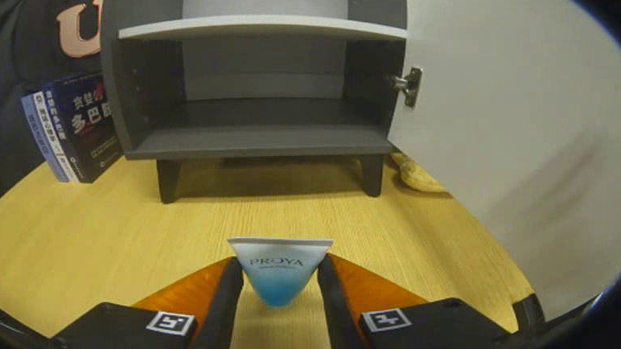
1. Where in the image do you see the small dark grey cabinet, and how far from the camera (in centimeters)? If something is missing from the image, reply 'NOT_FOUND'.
(137, 74), 35.4 centimeters
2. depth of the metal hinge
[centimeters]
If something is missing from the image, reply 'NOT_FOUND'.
About 37.0 centimeters from the camera.
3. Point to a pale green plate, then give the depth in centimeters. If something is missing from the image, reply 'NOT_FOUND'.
NOT_FOUND
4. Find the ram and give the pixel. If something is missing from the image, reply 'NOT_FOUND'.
NOT_FOUND
